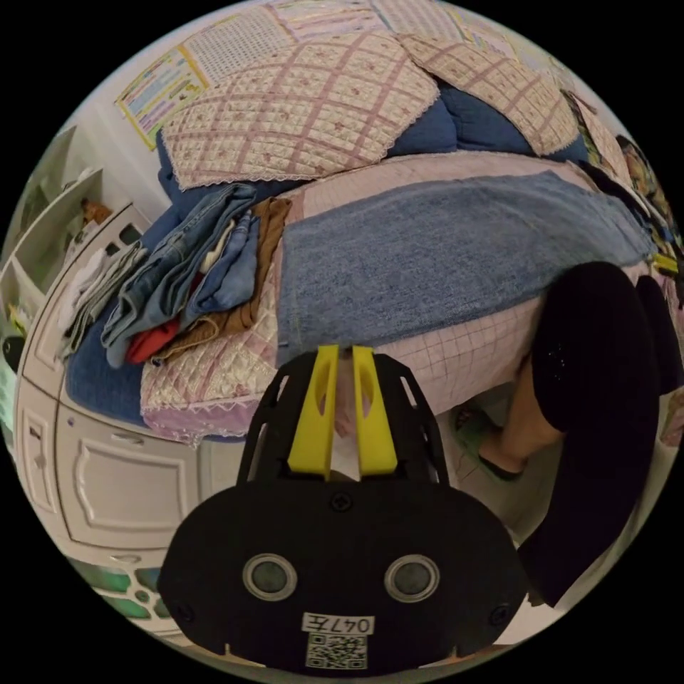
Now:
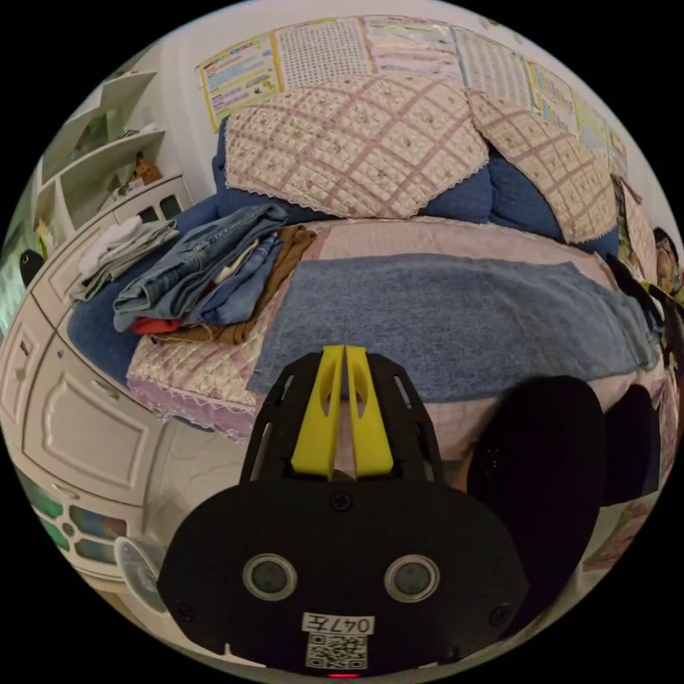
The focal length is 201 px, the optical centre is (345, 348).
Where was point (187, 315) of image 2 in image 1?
[183, 314]
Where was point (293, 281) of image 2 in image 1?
[287, 245]
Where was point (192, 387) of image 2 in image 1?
[213, 394]
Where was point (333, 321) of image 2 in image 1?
[348, 265]
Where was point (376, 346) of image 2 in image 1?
[405, 274]
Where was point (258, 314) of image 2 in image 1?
[260, 291]
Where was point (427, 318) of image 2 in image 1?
[445, 237]
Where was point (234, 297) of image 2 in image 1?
[229, 278]
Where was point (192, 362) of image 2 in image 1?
[204, 367]
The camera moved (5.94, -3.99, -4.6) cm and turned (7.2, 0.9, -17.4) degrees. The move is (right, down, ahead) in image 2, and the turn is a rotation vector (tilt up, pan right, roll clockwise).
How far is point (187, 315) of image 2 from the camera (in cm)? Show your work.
Match in image 1: (183, 314)
Lens distortion: too large to triangulate
Estimated depth ≈ 33.5 cm
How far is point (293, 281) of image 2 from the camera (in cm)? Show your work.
Match in image 1: (287, 245)
Lens distortion: too large to triangulate
Estimated depth ≈ 47.6 cm
